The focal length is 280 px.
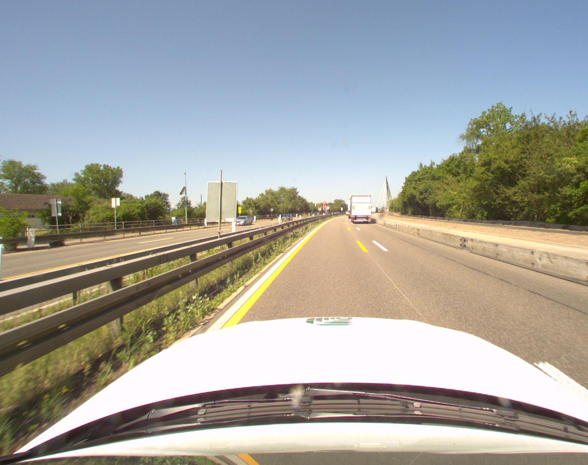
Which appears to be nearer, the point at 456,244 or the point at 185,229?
the point at 456,244

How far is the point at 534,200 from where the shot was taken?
2139 centimetres

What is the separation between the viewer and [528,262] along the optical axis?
6.64m

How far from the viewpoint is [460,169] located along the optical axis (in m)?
47.6

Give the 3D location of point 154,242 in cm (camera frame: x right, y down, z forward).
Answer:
(-953, 62, 2109)

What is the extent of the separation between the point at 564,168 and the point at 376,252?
16.6 meters

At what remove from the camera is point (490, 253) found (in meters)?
8.36

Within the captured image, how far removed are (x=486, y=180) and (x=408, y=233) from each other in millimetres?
15309

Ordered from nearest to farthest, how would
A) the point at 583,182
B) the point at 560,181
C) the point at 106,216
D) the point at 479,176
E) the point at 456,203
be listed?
the point at 583,182 < the point at 560,181 < the point at 479,176 < the point at 106,216 < the point at 456,203

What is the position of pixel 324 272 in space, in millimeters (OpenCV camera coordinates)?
(771, 962, 7056)

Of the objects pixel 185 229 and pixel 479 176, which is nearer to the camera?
pixel 479 176

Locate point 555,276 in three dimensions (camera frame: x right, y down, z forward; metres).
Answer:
(5.76, 0.97, 5.75)

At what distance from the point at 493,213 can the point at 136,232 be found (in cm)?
3752

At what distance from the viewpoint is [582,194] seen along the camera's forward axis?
16953mm

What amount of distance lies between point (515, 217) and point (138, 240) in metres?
31.8

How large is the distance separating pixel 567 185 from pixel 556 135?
145 inches

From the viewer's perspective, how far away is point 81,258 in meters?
14.3

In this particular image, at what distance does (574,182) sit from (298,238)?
59.8 ft

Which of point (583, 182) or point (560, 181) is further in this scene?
point (560, 181)

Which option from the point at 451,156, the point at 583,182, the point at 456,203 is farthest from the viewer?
the point at 451,156

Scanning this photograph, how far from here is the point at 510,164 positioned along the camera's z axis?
2163 cm

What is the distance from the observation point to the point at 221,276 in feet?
22.9

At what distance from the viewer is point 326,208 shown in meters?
65.7
